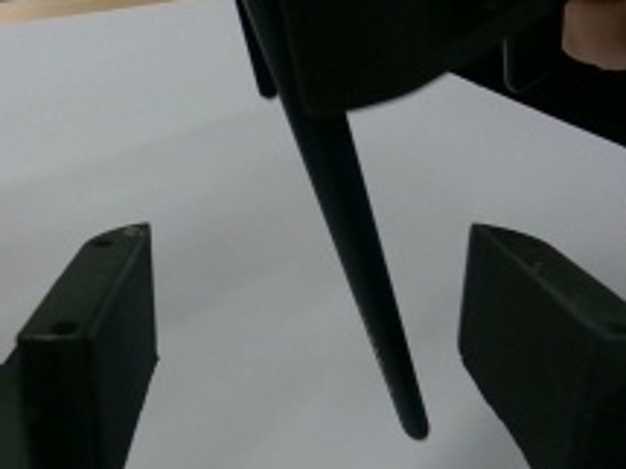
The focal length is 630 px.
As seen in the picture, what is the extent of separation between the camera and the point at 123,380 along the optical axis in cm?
8.2

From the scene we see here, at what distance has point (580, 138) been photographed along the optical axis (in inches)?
19.44

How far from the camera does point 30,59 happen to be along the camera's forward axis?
402 mm

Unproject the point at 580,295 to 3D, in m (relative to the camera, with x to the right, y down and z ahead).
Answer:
(0.034, 0.008, 0.083)

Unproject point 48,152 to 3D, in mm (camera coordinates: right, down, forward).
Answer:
(-138, -42, 317)

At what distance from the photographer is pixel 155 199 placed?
30.6cm

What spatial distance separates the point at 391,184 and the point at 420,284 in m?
0.088

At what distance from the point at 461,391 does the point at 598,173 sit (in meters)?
0.261

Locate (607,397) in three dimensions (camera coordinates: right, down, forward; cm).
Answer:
(3.4, 1.9, 7.6)

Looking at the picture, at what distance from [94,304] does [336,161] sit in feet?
0.120

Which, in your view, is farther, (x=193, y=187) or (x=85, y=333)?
(x=193, y=187)

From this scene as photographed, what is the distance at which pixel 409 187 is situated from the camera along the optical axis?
1.233 ft

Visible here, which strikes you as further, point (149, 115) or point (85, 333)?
point (149, 115)

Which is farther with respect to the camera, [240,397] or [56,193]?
[56,193]

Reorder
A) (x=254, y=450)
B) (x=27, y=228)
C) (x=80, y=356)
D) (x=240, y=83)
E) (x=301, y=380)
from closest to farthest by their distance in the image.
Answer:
1. (x=80, y=356)
2. (x=254, y=450)
3. (x=301, y=380)
4. (x=27, y=228)
5. (x=240, y=83)

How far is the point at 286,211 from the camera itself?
12.82 inches

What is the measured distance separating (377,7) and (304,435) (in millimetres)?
172

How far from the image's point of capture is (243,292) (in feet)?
0.875

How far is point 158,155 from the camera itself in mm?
340

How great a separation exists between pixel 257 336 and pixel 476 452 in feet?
0.294

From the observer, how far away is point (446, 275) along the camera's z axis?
31.3cm

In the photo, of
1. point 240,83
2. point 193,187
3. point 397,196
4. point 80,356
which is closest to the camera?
point 80,356

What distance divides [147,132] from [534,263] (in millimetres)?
302
